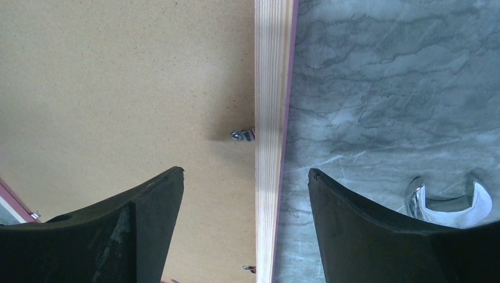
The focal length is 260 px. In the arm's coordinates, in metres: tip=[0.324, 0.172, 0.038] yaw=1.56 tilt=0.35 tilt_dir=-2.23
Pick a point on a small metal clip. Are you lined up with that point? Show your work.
Small metal clip: pixel (240, 135)
Going straight down, the gripper lands at: (254, 150)
Offset right in the picture ~ -0.013 m
Offset up in the picture ~ 0.004 m
Picture right, in the arm's axes = (cos(yaw), sin(yaw)) = (cos(1.56), sin(1.56)) = (0.011, 1.000)
Picture up, in the arm's axes = (-sin(yaw), cos(yaw)) = (-1.000, 0.011)
Move = offset right * picture right + offset up * picture up = -0.013 * (0.011, 1.000) + 0.004 * (-1.000, 0.011) = (-0.004, -0.013) m
Goal = tip + move = (0.324, 0.172) + (-0.004, -0.013) = (0.320, 0.159) m
Distance to move = sqrt((-0.004)**2 + (-0.013)**2) = 0.014 m
Lined up (within 0.02 m)? 0.014 < 0.02, so yes
